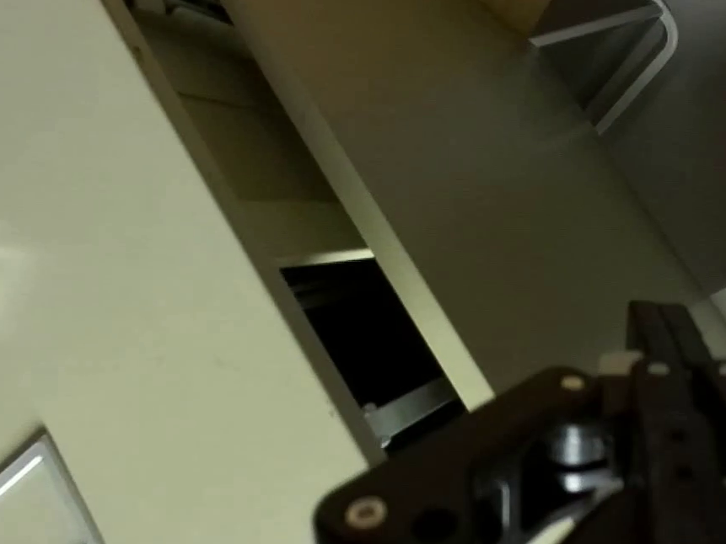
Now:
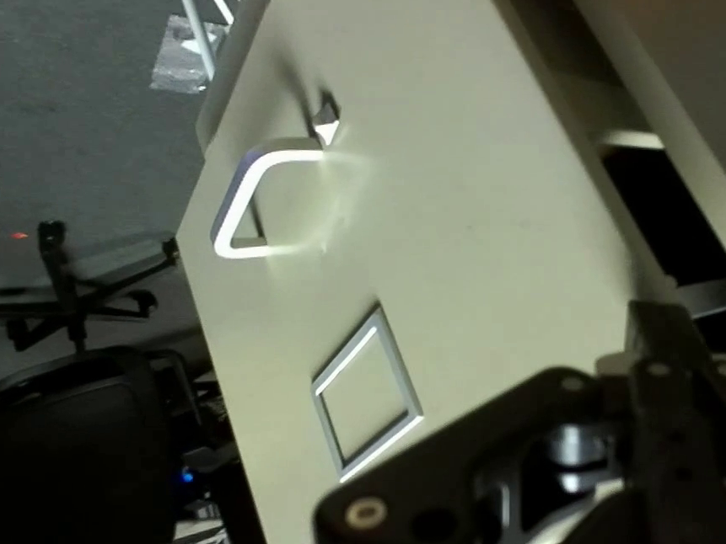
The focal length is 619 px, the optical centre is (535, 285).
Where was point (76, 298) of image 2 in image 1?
out of view
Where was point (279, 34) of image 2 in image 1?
out of view
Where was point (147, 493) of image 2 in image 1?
out of view
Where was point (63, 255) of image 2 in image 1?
out of view
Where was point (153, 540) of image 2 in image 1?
out of view
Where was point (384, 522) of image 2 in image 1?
on the gripper
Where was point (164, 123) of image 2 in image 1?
out of view
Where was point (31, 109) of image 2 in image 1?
out of view
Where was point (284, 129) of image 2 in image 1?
out of view
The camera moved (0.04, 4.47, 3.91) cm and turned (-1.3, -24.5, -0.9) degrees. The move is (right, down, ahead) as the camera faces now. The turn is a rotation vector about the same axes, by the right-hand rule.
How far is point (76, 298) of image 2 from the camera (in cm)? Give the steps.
Same point in image 1: out of view, so can't triangulate
Estimated depth ≈ 229.7 cm
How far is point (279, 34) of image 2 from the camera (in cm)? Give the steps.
Same point in image 1: out of view, so can't triangulate
Estimated depth ≈ 32.6 cm
